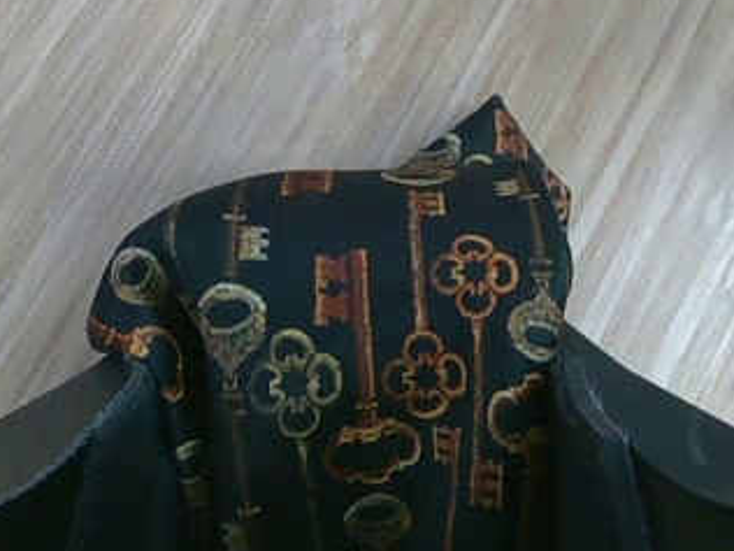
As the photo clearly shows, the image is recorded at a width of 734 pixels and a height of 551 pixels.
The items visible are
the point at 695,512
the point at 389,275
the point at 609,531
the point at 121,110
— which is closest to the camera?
the point at 695,512

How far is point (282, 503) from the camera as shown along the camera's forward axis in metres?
0.11

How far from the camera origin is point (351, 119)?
0.579 ft

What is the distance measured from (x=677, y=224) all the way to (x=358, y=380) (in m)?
0.10

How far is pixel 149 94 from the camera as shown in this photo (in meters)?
0.17

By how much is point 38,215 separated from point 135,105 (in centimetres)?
2.7

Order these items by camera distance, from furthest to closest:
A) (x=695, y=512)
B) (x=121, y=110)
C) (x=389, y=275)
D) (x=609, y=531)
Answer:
(x=121, y=110)
(x=389, y=275)
(x=609, y=531)
(x=695, y=512)

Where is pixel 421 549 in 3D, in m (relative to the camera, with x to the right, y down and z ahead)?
(0.007, 0.034, 0.115)

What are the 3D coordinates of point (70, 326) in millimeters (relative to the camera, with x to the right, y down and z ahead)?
(-54, 9, 167)

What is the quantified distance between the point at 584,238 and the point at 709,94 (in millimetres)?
42

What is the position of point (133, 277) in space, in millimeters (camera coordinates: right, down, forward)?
(-30, 0, 117)

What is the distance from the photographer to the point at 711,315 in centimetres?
18.3

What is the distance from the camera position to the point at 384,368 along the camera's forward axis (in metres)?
0.11

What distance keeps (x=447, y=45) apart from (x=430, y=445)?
95 millimetres

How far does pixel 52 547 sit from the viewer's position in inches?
2.79

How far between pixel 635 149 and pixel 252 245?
0.10 metres

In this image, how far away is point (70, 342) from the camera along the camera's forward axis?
0.17 meters

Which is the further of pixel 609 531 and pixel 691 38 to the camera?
pixel 691 38

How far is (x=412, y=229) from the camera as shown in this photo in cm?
11.7

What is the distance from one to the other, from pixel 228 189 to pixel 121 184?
0.173 ft

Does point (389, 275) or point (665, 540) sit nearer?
point (665, 540)

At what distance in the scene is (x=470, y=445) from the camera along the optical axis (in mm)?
113

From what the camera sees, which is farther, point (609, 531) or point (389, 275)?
point (389, 275)
